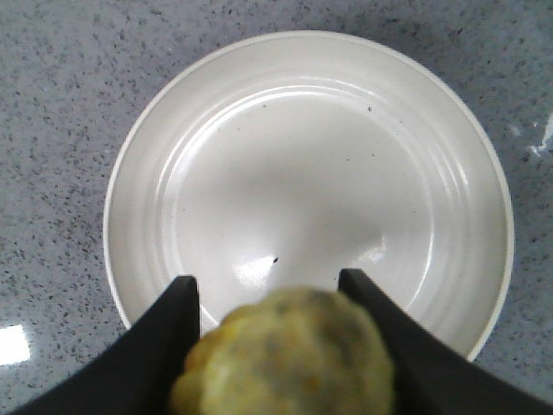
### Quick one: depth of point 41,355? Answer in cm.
Somewhere near 27 cm.

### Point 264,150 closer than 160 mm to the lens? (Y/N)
N

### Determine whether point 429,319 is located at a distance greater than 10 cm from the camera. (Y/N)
Y

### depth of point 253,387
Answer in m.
It's roughly 0.08 m from the lens.

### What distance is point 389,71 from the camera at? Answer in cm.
It's 22 cm away.

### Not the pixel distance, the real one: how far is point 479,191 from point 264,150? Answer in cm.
approx 11 cm

